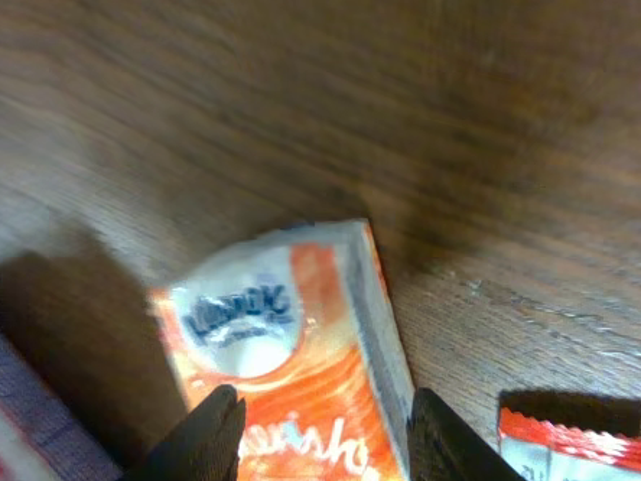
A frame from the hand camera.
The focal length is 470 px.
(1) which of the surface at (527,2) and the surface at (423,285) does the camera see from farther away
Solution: The surface at (423,285).
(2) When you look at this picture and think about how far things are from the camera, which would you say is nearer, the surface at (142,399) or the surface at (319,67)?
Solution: The surface at (319,67).
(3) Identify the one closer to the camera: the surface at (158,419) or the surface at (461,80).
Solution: The surface at (461,80).
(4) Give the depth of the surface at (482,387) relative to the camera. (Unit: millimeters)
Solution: 116 millimeters.
